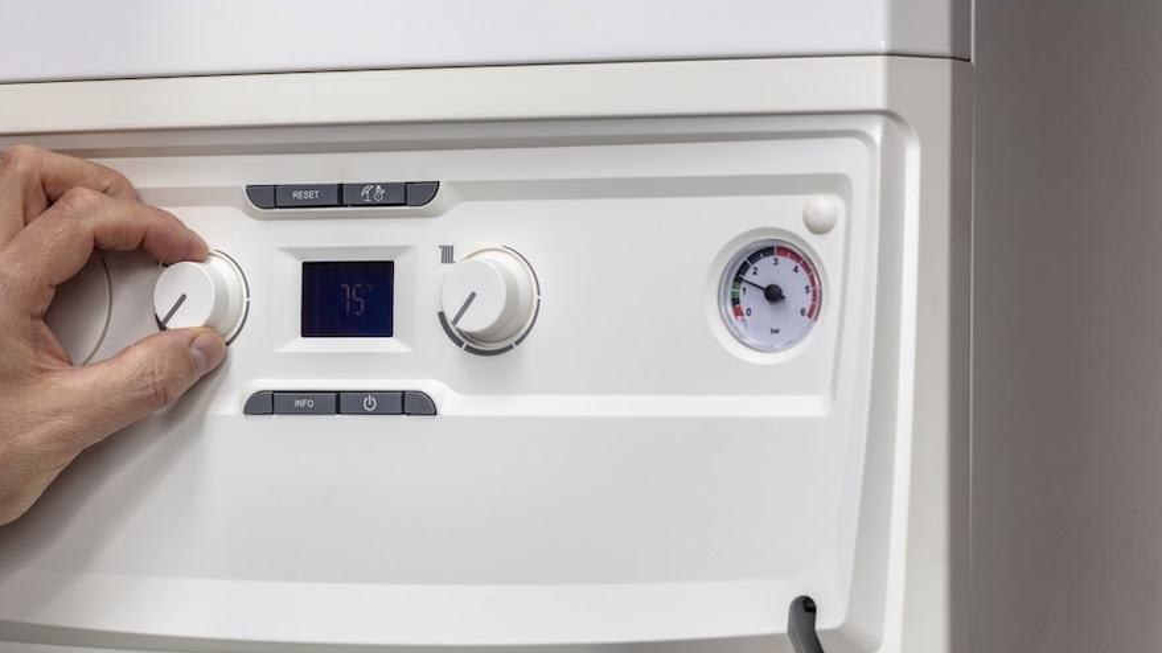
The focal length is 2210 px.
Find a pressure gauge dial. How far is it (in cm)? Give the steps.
Position in the image: (771, 295)
Edges: (768, 350), (772, 239)
Size in pixels = √((772 − 768)² + (350 − 239)²) = 111 px
Actual size ≈ 4.2 cm
Depth = focal length × actual size / size in pixels = 2210 × 4.2 / 111 = 83.6 cm
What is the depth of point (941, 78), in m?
0.81
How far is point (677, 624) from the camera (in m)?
0.83
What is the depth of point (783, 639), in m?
0.82
